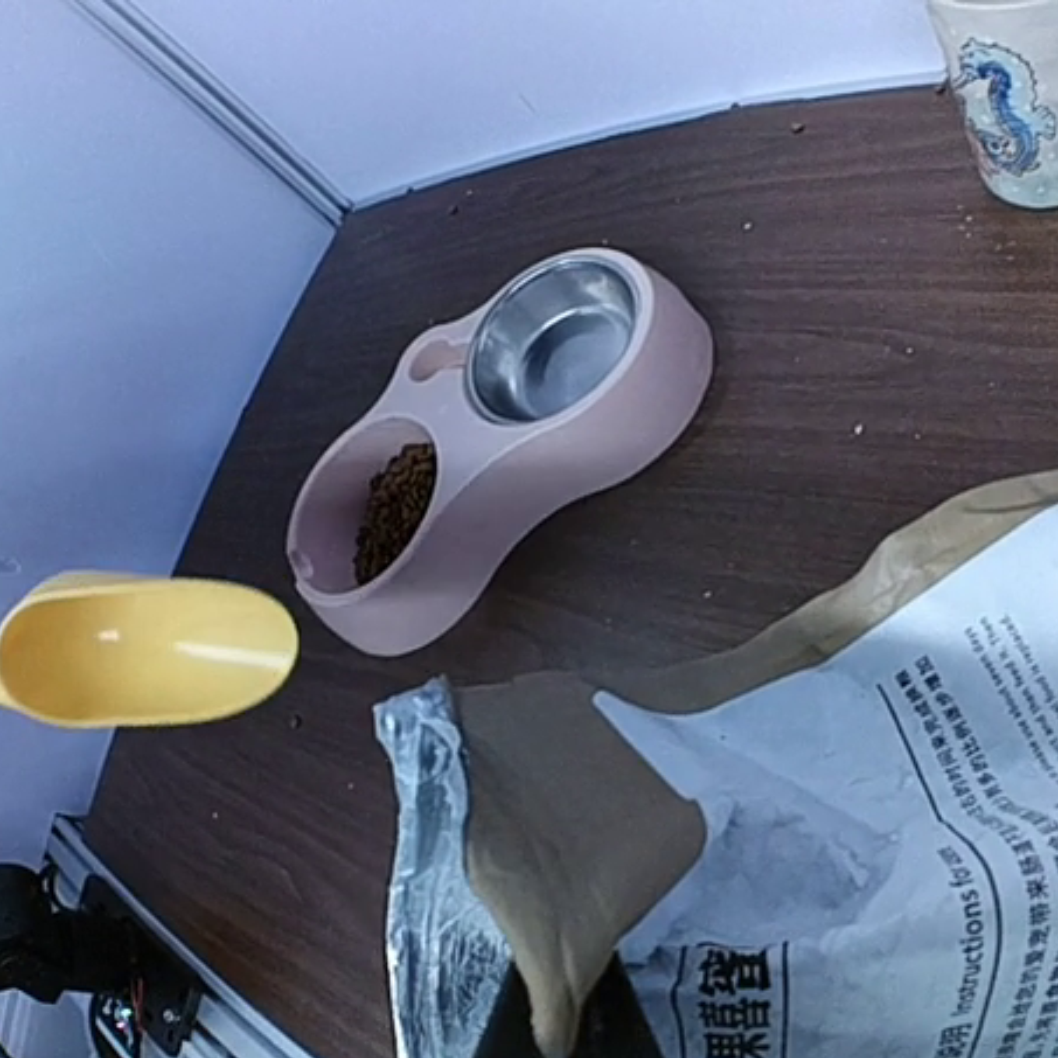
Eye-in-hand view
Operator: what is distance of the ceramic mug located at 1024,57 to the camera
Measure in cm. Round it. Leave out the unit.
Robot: 27
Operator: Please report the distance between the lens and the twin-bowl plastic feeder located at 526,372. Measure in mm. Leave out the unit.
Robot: 489
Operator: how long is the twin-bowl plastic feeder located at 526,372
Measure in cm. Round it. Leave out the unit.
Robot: 29
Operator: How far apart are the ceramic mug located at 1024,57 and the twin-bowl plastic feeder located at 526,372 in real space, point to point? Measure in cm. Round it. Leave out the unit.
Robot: 34
